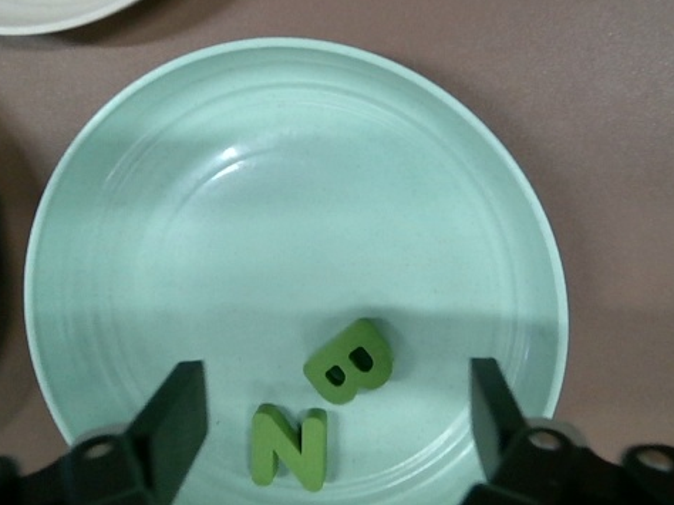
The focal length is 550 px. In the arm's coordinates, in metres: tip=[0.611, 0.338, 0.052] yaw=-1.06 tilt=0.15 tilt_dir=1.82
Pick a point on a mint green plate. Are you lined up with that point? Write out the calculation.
Mint green plate: at (275, 192)
Going straight down, the gripper lands at: (362, 321)
Error right in the picture ≈ -0.034 m
Error up in the picture ≈ 0.049 m
Picture right, in the arm's axes = (cos(yaw), sin(yaw)) = (cos(-1.06), sin(-1.06)) = (0.489, -0.872)
Picture up, in the arm's axes = (-sin(yaw), cos(yaw)) = (0.872, 0.489)
Move = error right × picture right + error up × picture up = -0.034 × (0.489, -0.872) + 0.049 × (0.872, 0.489) = (0.026, 0.054) m
Goal = tip + move = (0.611, 0.338) + (0.026, 0.054) = (0.637, 0.392) m
Length of the move = √(0.026² + 0.054²) = 0.060 m
Lined up (within 0.02 m)? 0.060 ≥ 0.02, so no
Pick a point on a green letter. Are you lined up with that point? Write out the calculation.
Green letter: at (357, 360)
Going straight down, the gripper lands at: (362, 321)
Error right in the picture ≈ -0.002 m
Error up in the picture ≈ -0.016 m
Picture right, in the arm's axes = (cos(yaw), sin(yaw)) = (cos(-1.06), sin(-1.06)) = (0.489, -0.872)
Picture up, in the arm's axes = (-sin(yaw), cos(yaw)) = (0.872, 0.489)
Move = error right × picture right + error up × picture up = -0.002 × (0.489, -0.872) + (-0.016) × (0.872, 0.489) = (-0.015, -0.006) m
Goal = tip + move = (0.611, 0.338) + (-0.015, -0.006) = (0.596, 0.332) m
Length of the move = √((-0.015)² + (-0.006)²) = 0.016 m
Lined up (within 0.02 m)? 0.016 < 0.02, so yes
